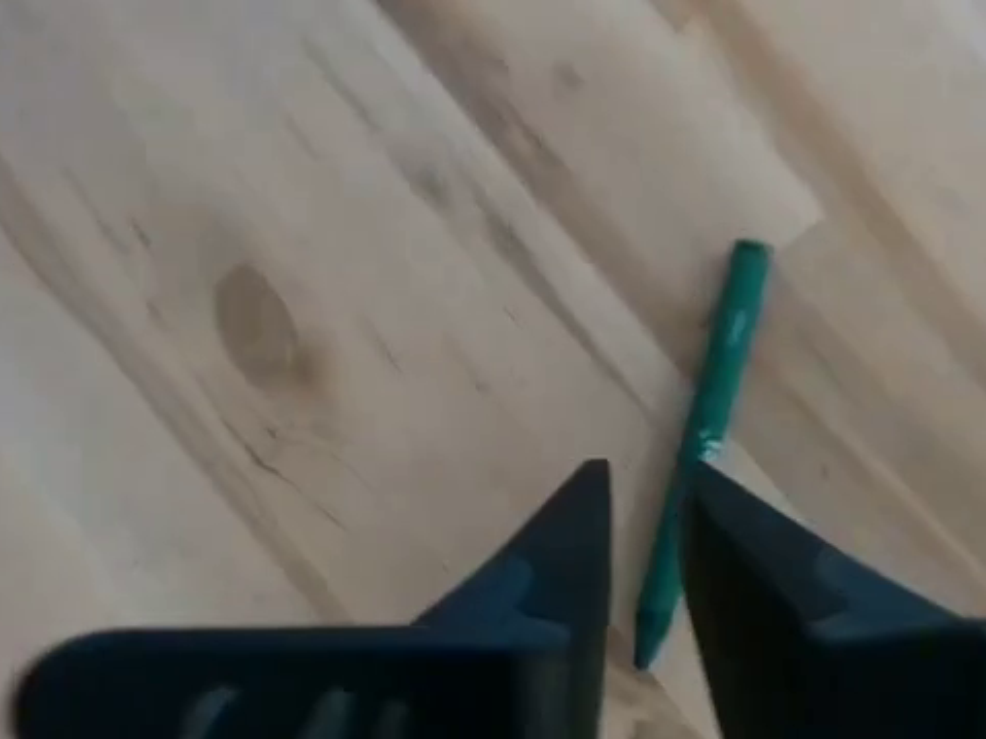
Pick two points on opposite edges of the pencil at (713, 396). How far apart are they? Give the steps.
Physical size: about 9.1 cm
Edge pixels: (640, 668), (756, 241)
Apparent size = sqrt((756 - 640)^2 + (668 - 241)^2) = 442 px
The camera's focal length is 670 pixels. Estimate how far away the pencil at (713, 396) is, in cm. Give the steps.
Depth = focal length * physical size / apparent size = 670 * 9.1 / 442 = 13.8 cm
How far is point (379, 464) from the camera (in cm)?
14.3
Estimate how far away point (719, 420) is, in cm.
13.4
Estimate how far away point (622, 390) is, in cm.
13.9
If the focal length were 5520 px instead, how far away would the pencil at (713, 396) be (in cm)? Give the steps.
Depth = focal length * physical size / apparent size = 5520 * 9.1 / 442 = 113.6 cm
